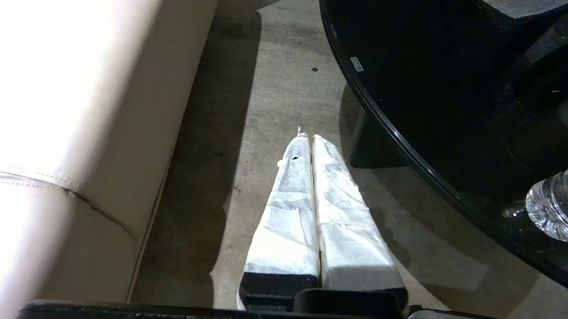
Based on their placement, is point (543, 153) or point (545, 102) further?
point (545, 102)

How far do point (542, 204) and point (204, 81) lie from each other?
2.719ft

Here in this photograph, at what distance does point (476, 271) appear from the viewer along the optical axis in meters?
0.721

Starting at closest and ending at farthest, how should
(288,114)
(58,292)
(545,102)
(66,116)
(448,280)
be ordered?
(58,292) < (66,116) < (545,102) < (448,280) < (288,114)

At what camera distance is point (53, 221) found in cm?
28.1

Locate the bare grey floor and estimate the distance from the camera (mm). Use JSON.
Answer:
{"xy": [280, 72], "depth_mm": 952}

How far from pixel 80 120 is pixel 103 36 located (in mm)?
121

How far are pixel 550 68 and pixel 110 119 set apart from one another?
0.599 metres

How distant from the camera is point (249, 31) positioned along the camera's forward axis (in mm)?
1025

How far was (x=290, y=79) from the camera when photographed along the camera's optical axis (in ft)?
3.090

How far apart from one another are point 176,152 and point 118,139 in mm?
428

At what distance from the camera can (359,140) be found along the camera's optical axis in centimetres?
68.6

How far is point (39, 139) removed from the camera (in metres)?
0.303

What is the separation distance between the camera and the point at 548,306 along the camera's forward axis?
0.702 meters

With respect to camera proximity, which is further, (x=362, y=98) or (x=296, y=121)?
(x=296, y=121)

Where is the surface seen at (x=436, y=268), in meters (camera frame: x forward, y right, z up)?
(0.712, 0.360, -0.259)

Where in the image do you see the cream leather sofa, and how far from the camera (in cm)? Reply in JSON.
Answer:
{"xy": [75, 105], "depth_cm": 32.6}

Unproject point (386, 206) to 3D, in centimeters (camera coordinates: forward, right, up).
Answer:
(77.5, 26.3, -12.2)

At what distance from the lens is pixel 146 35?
0.404m
